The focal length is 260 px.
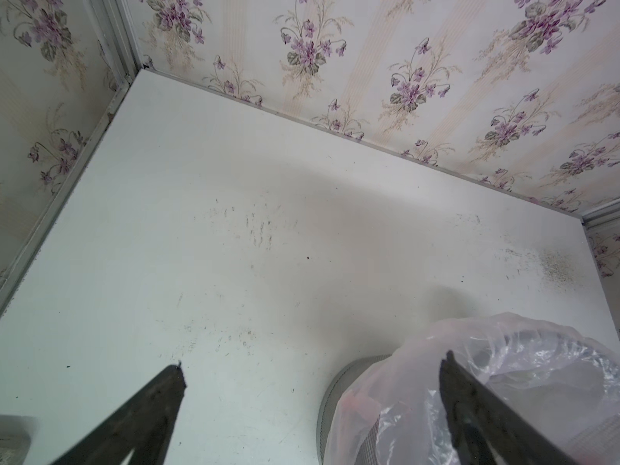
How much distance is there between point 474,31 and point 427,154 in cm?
24.6

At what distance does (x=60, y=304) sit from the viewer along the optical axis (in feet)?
1.103

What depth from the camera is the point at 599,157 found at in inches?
22.27

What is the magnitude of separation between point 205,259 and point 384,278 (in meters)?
0.306

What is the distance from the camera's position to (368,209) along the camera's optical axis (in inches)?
20.39

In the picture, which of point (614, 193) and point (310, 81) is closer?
point (310, 81)

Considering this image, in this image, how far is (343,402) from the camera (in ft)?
0.726

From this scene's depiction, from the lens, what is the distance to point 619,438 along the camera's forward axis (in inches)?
7.32

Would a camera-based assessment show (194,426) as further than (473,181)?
No

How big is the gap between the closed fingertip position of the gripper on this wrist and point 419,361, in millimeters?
107

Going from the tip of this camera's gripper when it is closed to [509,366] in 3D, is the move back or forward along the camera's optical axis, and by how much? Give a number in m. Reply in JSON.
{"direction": "forward", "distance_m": 0.075}

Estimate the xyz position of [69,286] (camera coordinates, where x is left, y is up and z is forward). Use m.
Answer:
(0.313, -0.065, 0.345)

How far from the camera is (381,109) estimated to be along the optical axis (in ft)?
1.744

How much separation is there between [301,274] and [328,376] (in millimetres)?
147

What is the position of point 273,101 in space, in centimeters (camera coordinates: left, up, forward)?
(7.5, 25.7, 54.4)

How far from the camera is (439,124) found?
1.802 ft

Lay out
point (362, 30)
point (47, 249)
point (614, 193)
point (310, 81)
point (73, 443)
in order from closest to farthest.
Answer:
point (73, 443) → point (47, 249) → point (362, 30) → point (310, 81) → point (614, 193)

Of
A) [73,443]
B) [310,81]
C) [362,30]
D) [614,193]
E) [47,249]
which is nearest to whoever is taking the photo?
[73,443]

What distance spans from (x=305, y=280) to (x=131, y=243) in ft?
0.862

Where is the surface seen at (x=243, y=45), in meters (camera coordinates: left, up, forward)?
(0.116, 0.307, 0.454)

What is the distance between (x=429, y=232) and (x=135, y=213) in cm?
53.3

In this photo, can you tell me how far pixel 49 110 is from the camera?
0.378 m

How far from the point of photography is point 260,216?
45.1 cm

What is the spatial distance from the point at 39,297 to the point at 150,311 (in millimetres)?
127

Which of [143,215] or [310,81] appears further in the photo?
[310,81]

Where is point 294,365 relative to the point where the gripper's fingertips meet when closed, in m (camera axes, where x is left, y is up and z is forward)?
(0.024, -0.132, 0.287)

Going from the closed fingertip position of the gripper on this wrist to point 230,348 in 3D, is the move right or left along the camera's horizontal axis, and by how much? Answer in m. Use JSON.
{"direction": "left", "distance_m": 0.112}
